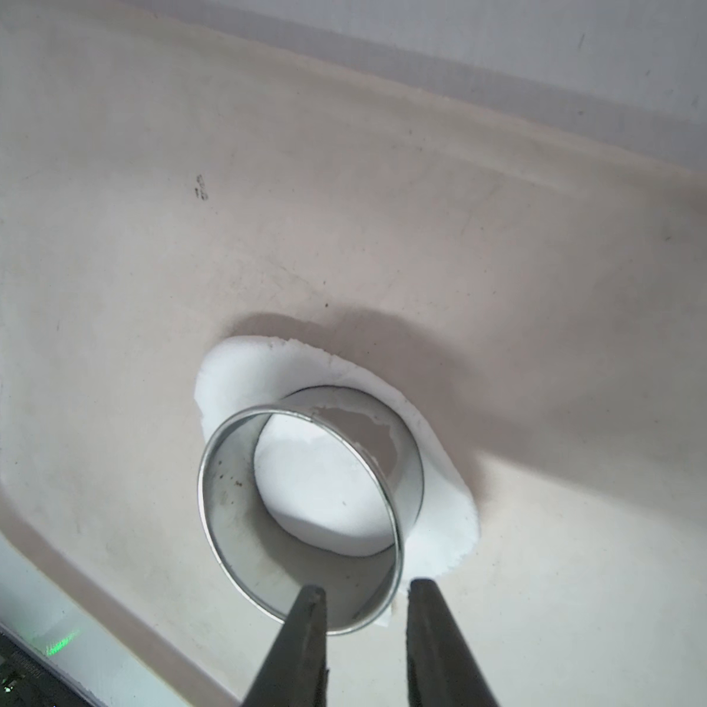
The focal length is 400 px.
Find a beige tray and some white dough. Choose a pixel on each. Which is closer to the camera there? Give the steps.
Beige tray: pixel (621, 322), depth ≈ 10.1 cm
White dough: pixel (323, 499), depth ≈ 14.4 cm
Compare the depths: 10.1 < 14.4
Answer: beige tray
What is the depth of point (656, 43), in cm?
8.6
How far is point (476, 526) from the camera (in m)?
0.129
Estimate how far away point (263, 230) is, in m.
0.132
